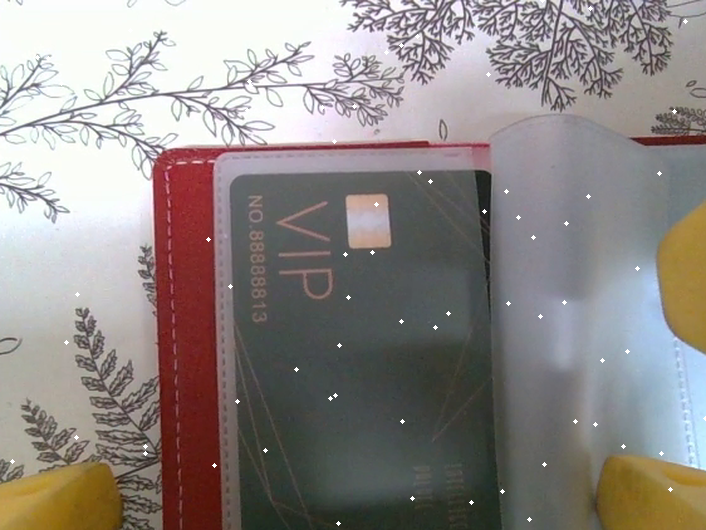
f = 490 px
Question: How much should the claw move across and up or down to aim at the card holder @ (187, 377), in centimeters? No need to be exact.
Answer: Left 3cm; up 2cm

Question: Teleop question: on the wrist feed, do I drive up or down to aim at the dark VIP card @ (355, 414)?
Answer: Up

